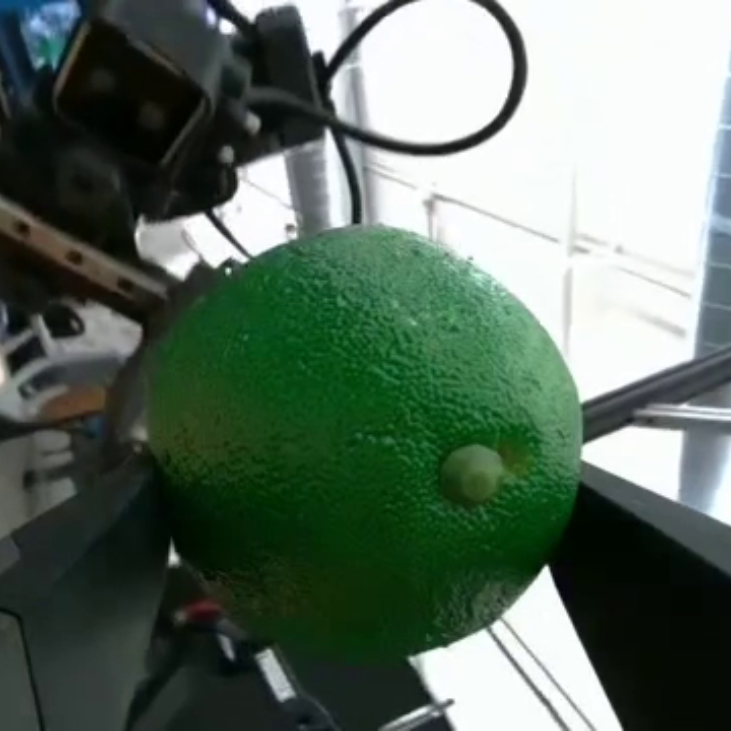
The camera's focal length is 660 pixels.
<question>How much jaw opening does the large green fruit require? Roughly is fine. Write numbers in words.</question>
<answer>six centimetres</answer>
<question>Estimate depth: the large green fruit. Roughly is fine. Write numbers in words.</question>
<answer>eight centimetres</answer>
